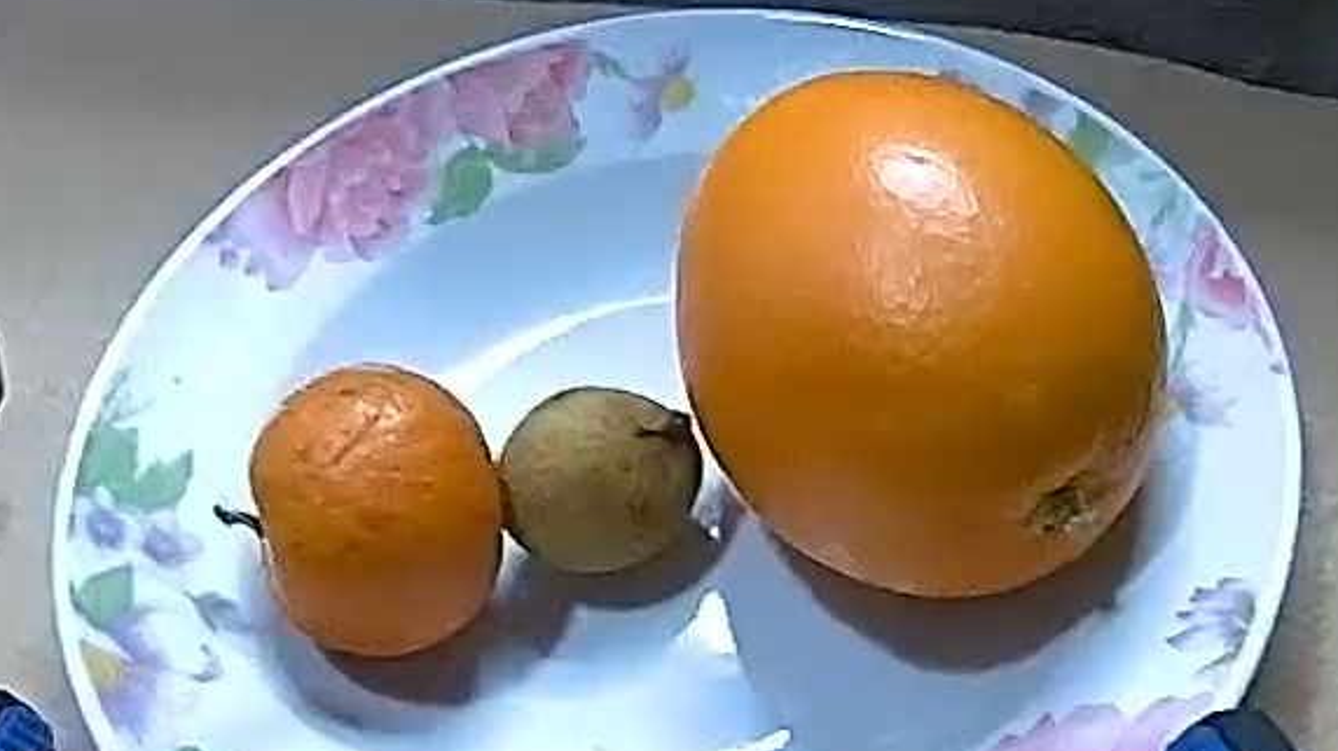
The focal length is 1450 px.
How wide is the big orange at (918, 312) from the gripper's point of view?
Approx. 6.2 centimetres
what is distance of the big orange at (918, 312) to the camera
Approx. 16.3 centimetres
